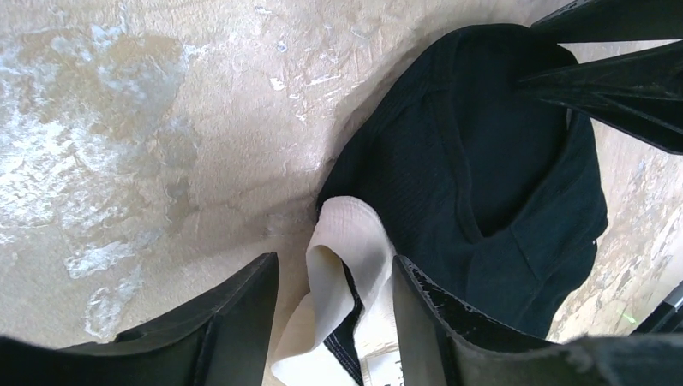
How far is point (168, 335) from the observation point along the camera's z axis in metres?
0.070

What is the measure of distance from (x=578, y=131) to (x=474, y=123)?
0.082 m

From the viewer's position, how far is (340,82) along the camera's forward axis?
0.509 ft

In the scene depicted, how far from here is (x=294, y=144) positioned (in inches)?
6.12

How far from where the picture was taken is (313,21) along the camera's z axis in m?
0.143

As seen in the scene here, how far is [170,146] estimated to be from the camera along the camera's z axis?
0.135 metres

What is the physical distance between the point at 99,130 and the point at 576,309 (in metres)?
0.360

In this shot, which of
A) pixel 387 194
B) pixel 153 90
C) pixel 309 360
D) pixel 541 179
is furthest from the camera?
pixel 541 179

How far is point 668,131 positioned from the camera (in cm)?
15.3

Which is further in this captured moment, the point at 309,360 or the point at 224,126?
the point at 309,360

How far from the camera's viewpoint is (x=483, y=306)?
0.235 metres

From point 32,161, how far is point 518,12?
0.214m

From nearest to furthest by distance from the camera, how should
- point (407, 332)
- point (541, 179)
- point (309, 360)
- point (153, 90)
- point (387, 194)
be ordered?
1. point (407, 332)
2. point (153, 90)
3. point (387, 194)
4. point (309, 360)
5. point (541, 179)

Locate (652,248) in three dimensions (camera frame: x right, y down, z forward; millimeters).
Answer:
(297, 53, 339)

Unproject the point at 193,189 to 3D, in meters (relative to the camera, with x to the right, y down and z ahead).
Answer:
(-0.057, -0.001, 0.144)

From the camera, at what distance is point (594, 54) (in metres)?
0.215

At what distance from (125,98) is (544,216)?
23.4 centimetres

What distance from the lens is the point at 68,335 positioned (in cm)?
14.1

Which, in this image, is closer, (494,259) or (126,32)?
(126,32)

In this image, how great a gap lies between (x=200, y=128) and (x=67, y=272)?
7.0cm

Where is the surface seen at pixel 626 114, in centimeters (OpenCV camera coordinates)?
(12.8, -3.5, 16.1)

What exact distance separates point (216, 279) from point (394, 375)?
130mm
